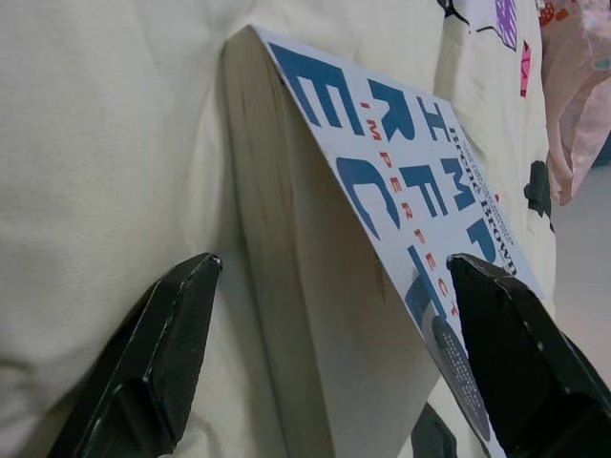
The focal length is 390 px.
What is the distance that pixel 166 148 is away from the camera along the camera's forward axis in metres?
0.088

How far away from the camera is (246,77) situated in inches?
4.09

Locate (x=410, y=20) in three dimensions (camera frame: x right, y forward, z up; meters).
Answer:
(0.060, 0.225, 0.120)

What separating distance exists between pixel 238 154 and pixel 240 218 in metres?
0.020

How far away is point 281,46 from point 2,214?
77 mm

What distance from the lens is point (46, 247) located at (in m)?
0.064

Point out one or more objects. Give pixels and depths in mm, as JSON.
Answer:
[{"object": "book", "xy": [382, 248], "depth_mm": 107}]

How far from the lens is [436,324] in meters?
0.114

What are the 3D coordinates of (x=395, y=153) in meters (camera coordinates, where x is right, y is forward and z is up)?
(0.033, 0.145, 0.028)

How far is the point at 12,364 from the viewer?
6.5 cm

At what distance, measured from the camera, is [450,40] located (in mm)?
272

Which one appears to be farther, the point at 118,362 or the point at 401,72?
the point at 401,72

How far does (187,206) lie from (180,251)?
0.012 meters

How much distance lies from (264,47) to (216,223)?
0.049 m

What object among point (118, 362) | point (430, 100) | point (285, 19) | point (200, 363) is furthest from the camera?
point (430, 100)

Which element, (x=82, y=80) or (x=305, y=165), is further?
(x=305, y=165)

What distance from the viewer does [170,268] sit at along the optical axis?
93 mm

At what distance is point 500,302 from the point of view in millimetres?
82
